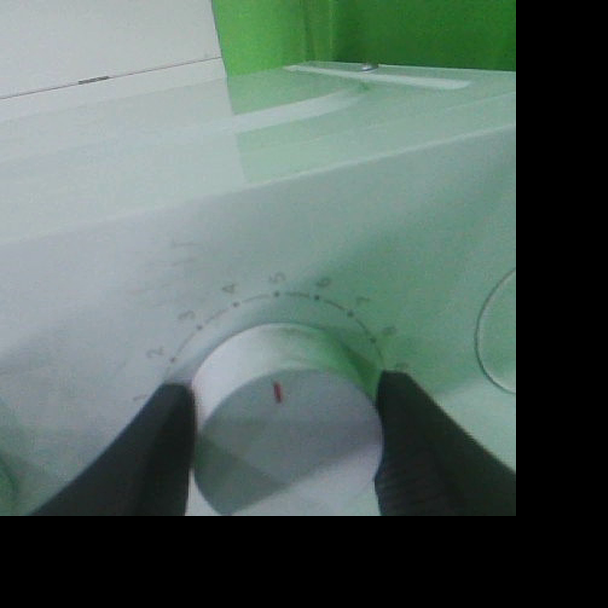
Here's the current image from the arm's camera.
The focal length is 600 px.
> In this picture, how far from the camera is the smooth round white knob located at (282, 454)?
11.0 centimeters.
